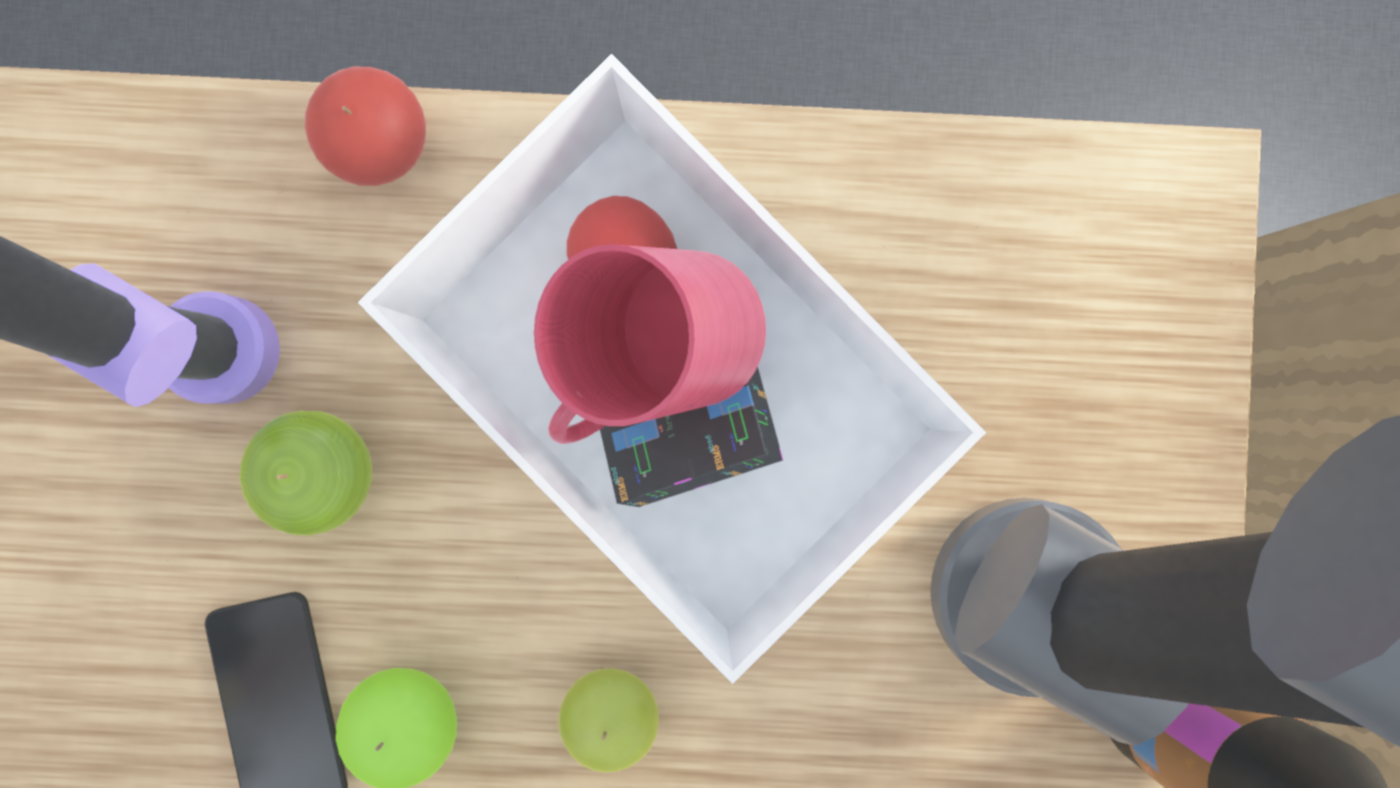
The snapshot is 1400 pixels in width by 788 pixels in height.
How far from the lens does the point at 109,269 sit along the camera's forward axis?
0.74 meters

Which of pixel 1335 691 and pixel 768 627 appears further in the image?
pixel 768 627

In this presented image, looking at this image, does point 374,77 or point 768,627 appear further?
point 374,77

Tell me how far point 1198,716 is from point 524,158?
497 millimetres

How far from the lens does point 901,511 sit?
2.027ft

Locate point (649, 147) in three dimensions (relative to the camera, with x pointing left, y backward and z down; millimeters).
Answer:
(34, -739, -165)

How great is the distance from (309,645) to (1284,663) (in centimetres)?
59.1

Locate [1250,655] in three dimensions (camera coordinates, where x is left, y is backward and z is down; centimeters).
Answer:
(-20.4, -40.9, 9.7)

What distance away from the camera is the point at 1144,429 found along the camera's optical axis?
2.424 ft

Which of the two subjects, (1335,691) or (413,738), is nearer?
(1335,691)

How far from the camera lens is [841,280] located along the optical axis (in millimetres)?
740

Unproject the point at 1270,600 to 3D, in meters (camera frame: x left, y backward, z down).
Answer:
(-0.190, -0.366, 0.069)

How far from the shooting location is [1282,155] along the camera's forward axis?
136.7 centimetres

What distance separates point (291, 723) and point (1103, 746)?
0.54 metres

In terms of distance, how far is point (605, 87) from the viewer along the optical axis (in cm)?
64.4

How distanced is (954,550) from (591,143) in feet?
1.16

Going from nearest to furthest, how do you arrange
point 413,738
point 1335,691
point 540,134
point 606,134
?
point 1335,691 < point 540,134 < point 413,738 < point 606,134

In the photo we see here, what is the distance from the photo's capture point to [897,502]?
630 mm

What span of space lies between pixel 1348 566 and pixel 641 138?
0.52 meters

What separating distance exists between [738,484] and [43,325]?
411 millimetres

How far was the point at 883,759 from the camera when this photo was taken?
73.5cm

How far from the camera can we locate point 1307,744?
0.55 meters

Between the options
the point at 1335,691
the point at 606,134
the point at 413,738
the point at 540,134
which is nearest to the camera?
the point at 1335,691
